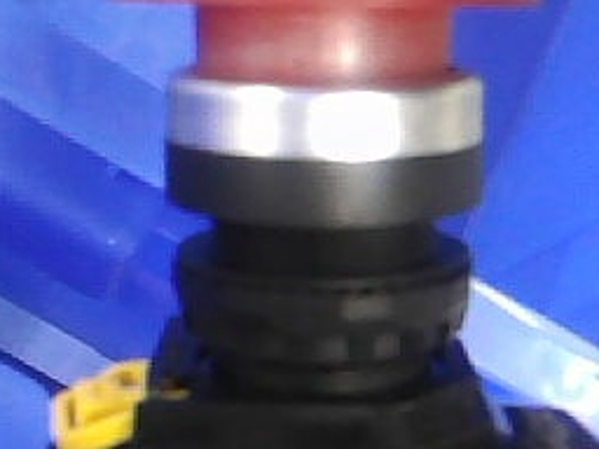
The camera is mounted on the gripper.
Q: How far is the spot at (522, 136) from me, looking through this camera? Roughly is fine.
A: About 387 millimeters
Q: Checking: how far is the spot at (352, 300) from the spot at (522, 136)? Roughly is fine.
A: About 299 millimeters
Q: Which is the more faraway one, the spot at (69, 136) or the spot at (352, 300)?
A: The spot at (69, 136)
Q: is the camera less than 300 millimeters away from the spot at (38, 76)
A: Yes
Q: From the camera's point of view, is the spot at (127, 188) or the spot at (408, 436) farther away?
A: The spot at (127, 188)
